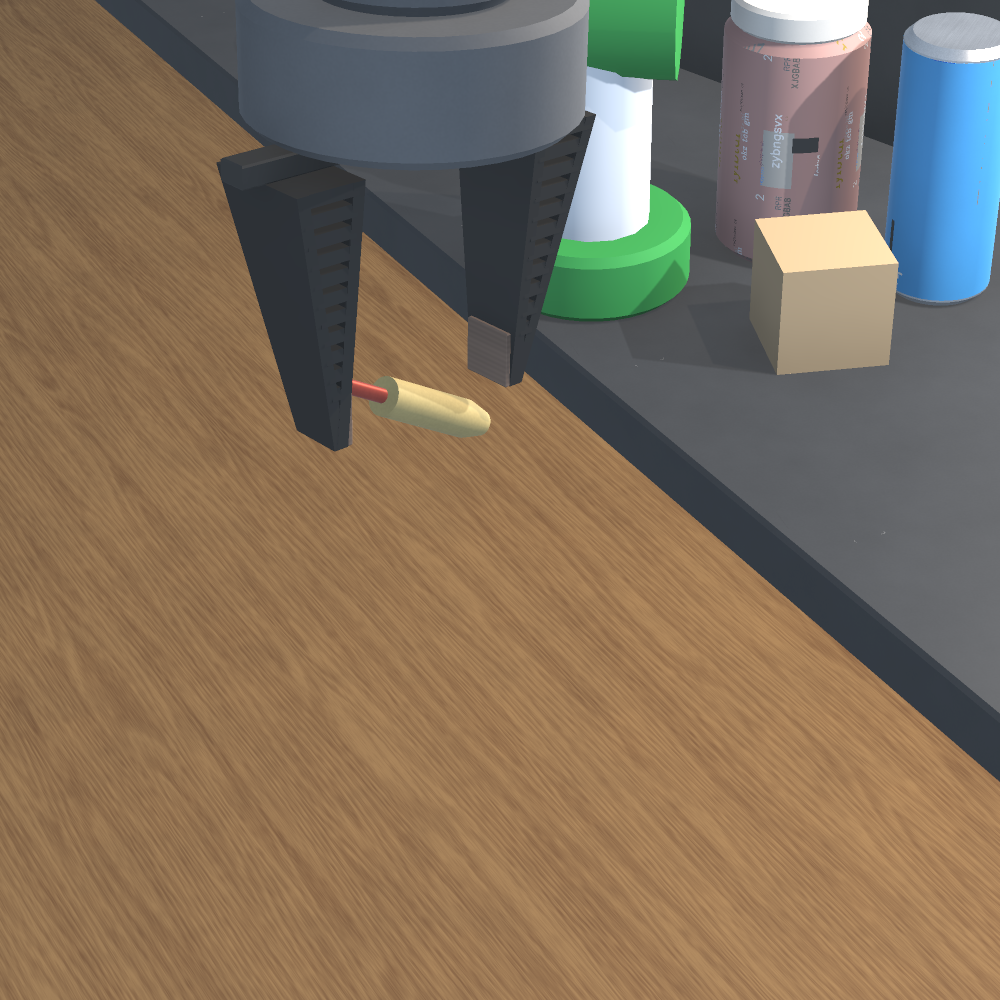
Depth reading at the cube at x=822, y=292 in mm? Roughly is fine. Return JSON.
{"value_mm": 1037}
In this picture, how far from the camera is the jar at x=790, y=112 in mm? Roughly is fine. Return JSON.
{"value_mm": 1090}
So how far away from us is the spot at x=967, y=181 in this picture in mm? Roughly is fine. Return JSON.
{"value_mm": 1069}
